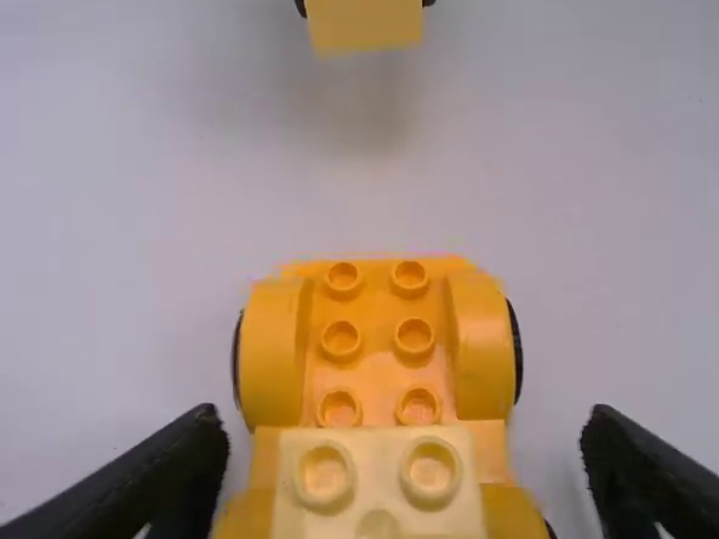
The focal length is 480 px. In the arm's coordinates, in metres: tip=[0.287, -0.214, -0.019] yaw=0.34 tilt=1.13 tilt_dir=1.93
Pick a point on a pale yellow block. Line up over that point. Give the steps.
Pale yellow block: at (365, 6)
Spot straight below the gripper: (400, 431)
Error right in the picture ≈ -0.007 m
Error up in the picture ≈ 0.100 m
Picture right, in the arm's axes = (cos(yaw), sin(yaw)) = (cos(0.34), sin(0.34)) = (0.943, 0.333)
Picture up, in the arm's axes = (-sin(yaw), cos(yaw)) = (-0.333, 0.943)
Move = error right × picture right + error up × picture up = -0.007 × (0.943, 0.333) + 0.100 × (-0.333, 0.943) = (-0.040, 0.092) m
Goal = tip + move = (0.287, -0.214) + (-0.040, 0.092) = (0.247, -0.122) m
Distance to move = √((-0.040)² + 0.092²) = 0.100 m
Lined up before moving (within 0.02 m)? 0.100 ≥ 0.02, so no
